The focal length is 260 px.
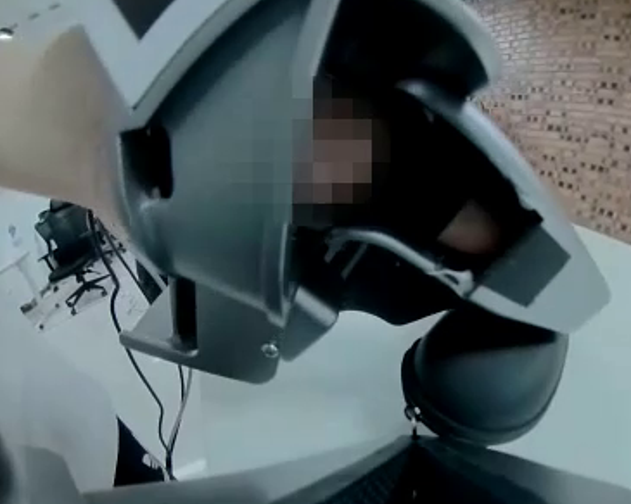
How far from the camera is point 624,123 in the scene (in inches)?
34.24

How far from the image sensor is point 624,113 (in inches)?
33.71

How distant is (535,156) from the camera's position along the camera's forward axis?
1.583 metres

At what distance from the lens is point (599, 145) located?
1074 millimetres

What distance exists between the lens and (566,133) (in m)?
1.296

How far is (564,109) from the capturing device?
1271mm

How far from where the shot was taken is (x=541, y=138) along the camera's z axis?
1496mm

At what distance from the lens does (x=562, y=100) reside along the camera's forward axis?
4.161ft

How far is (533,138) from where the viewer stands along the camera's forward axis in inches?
61.79
